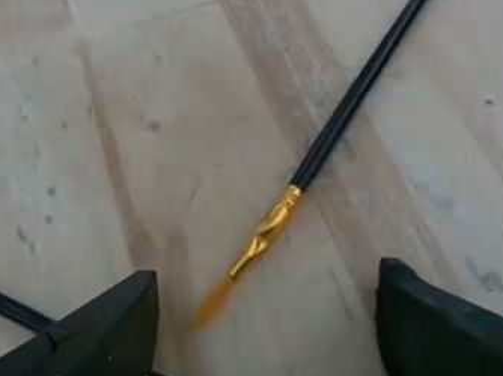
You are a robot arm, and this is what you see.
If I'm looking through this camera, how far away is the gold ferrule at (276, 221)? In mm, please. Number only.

118

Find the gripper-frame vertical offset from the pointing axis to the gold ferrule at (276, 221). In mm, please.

10 up

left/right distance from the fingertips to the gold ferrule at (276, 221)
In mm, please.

4 to the right

